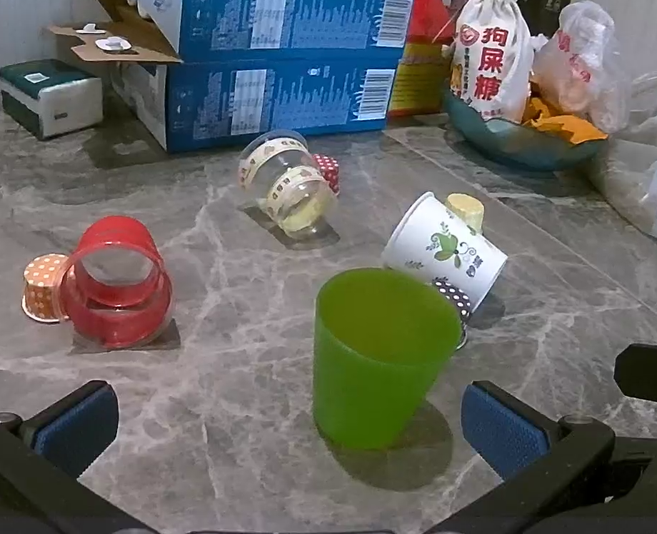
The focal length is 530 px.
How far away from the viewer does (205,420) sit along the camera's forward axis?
293 millimetres

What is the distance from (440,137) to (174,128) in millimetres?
378

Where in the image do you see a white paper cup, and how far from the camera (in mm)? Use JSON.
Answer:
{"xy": [443, 250], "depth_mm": 390}

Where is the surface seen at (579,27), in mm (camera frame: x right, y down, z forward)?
(330, -307, 586)

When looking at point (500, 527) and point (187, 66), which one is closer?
point (500, 527)

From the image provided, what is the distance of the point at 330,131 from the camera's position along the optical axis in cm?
66.9

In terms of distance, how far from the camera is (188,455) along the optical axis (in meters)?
0.271

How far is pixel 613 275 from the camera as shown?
1.652ft

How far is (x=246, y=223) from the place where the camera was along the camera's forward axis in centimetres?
46.8

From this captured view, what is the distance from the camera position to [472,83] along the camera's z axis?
628 mm

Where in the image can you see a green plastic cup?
[378,358]

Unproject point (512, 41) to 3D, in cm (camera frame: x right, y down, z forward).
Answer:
(23.6, -28.3, 60.3)

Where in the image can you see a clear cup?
[289,186]

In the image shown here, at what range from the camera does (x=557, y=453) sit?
8.5 centimetres

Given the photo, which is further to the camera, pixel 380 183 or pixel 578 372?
pixel 380 183

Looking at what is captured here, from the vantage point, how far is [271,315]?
1.237 feet

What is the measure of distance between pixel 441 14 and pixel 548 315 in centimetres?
50.5

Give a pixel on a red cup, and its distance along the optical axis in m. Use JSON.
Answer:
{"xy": [118, 283], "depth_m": 0.374}

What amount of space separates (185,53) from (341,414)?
392 millimetres

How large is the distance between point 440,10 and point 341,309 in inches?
24.17
